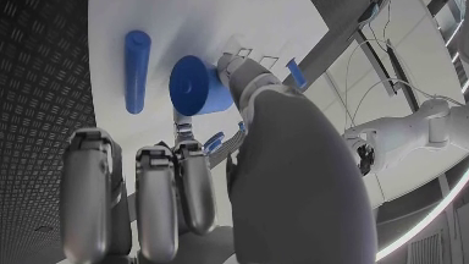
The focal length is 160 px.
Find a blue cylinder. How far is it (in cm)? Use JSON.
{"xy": [137, 44], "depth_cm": 7.3}
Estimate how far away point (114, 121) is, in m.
0.120
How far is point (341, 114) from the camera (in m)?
1.305
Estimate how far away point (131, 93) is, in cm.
9.2
